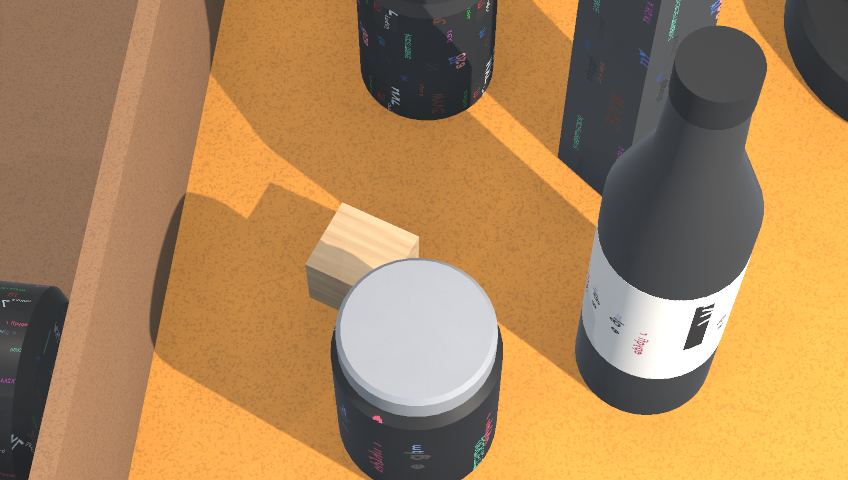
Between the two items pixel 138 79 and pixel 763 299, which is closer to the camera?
pixel 138 79

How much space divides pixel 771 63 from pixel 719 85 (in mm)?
290

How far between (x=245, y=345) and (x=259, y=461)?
2.17 inches

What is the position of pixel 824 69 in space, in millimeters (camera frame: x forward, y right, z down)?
(814, 186, -79)

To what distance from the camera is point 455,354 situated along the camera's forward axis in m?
0.669

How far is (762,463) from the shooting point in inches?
29.58

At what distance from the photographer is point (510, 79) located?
0.842 metres

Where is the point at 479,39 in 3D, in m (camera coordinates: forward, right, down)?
(0.782, 0.025, -0.090)

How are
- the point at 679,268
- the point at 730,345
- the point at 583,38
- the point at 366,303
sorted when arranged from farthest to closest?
the point at 730,345
the point at 583,38
the point at 366,303
the point at 679,268

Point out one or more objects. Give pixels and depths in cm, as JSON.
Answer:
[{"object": "jar", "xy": [417, 371], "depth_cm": 66.6}]

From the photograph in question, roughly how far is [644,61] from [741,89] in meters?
0.136

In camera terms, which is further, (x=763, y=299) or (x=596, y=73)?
(x=763, y=299)

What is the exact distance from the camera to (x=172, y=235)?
0.791 m

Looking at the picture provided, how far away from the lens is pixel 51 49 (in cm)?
84.6

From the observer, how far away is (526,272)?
0.794 metres

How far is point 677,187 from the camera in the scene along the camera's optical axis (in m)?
0.614

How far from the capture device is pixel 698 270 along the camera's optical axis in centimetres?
63.9

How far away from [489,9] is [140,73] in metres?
0.163
